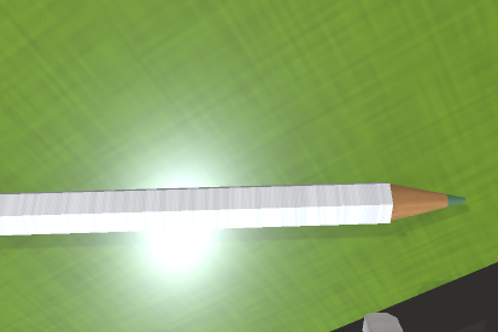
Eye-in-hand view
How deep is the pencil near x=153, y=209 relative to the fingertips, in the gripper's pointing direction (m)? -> Approximately 0.026m.
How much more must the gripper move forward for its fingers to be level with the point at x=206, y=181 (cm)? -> Approximately 3.6cm.
